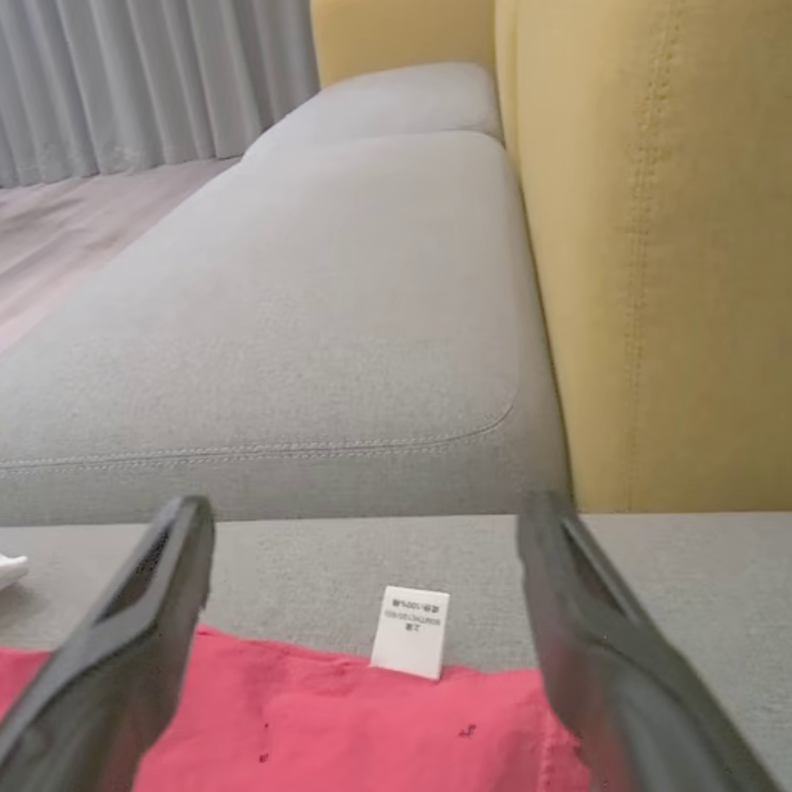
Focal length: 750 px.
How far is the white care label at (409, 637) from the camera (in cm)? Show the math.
Physical size ≈ 3.0 cm
Opposite edges: (404, 671), (418, 590)
Apparent size = √((418 - 404)² + (671 - 590)²) = 82 px
Distance from the camera = focal length · physical size / apparent size = 750 · 3.0 / 82 = 27.4 cm
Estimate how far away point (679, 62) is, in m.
0.35
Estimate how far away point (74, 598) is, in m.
0.37
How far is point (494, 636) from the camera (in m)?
0.31
